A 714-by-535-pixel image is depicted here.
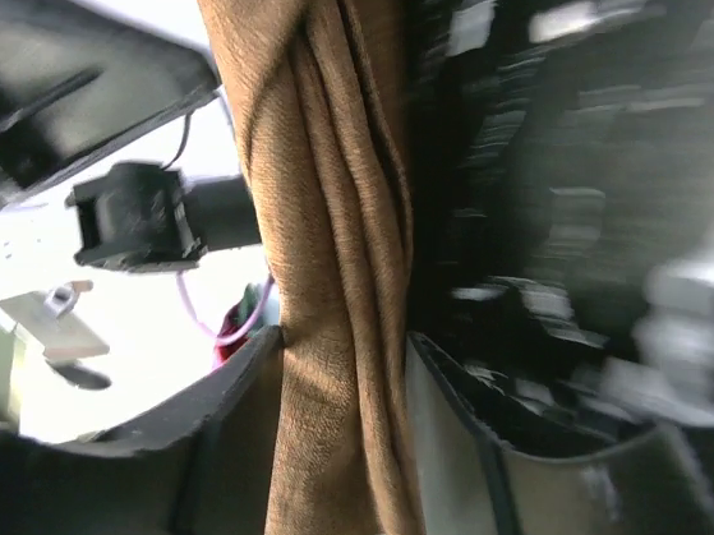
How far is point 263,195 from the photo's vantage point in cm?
12.6

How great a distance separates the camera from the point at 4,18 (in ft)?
0.47

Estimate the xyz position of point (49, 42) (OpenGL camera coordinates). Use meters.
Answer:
(-0.092, 0.067, -0.147)

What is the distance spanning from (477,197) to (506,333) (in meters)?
0.04

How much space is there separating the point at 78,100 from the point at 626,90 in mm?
155

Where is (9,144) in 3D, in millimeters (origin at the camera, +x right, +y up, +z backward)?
(-118, 42, -165)

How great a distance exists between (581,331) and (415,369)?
42 millimetres

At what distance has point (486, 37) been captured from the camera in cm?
11.8

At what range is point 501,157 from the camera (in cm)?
12.1

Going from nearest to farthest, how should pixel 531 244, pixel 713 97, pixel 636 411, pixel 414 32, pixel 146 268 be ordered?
pixel 713 97, pixel 636 411, pixel 531 244, pixel 414 32, pixel 146 268

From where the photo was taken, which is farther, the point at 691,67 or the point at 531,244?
the point at 531,244

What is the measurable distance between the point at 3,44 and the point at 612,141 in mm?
169

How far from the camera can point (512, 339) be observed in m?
0.13

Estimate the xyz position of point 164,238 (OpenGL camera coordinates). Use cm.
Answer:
(-15.0, 2.3, -38.4)

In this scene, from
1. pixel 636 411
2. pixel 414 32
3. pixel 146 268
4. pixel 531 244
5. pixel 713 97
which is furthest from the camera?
pixel 146 268

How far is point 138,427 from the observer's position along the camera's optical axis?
0.07 metres

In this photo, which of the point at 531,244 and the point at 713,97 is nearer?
the point at 713,97

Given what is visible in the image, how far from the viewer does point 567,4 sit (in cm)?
9.3

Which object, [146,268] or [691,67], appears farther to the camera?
[146,268]

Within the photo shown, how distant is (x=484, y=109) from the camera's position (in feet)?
0.41

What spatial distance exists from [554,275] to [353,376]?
6.2 centimetres

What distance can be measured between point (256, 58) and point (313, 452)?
10.8 cm

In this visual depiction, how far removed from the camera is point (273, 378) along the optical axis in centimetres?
13.9
